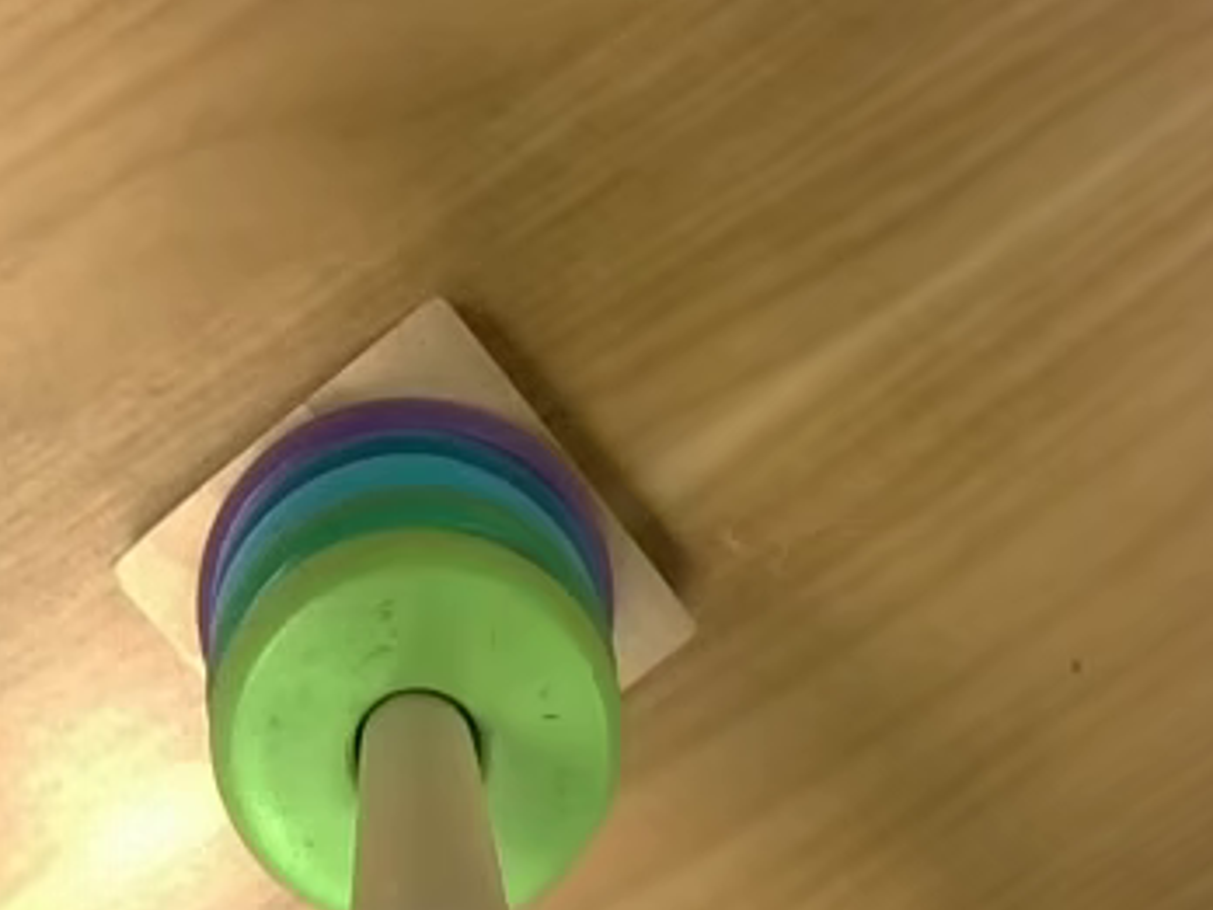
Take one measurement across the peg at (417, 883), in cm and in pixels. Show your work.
Physical span ≈ 1.3 cm
Opposite edges: (353, 883), (500, 883)
Span in pixels = 500 - 353 = 147 px
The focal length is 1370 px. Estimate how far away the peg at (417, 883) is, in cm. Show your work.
Depth = focal length * physical span / span in pixels = 1370 * 1.3 / 147 = 12.1 cm
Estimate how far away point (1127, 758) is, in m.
0.298
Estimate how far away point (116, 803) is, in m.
0.297
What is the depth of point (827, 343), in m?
0.279
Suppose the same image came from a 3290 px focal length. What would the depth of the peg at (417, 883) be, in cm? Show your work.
Depth = focal length * physical span / span in pixels = 3290 * 1.3 / 147 = 29.1 cm
